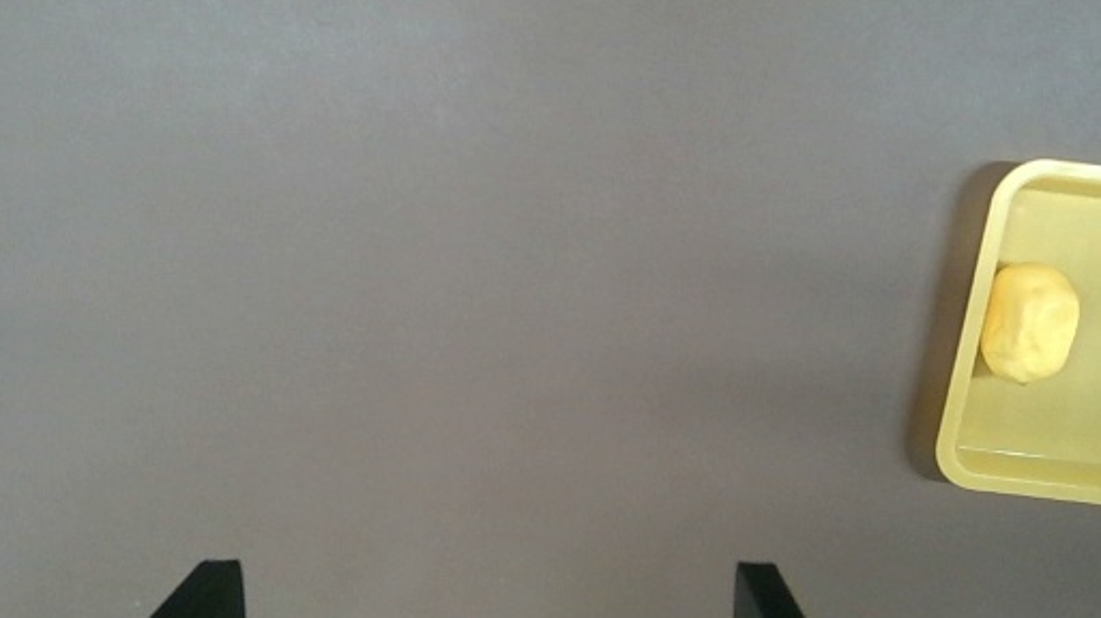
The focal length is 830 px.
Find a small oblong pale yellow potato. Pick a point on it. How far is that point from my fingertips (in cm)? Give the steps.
Where the fingertips would meet: at (490, 617), depth ≈ 16.4 cm
Small oblong pale yellow potato: at (1035, 303), depth ≈ 61.8 cm
Forward = object depth - fingertip depth = 61.8 - 16.4 = 45.4 cm
Right of the fingertips ≈ 37.9 cm
Down from the fingertips ≈ -6.2 cm
Distance = √(forward² + right² + down²) = √(45.4² + 37.9² + (-6.2)²) = 59.5 cm
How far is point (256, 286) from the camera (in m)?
0.681
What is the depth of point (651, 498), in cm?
70.1
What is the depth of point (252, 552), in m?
0.728
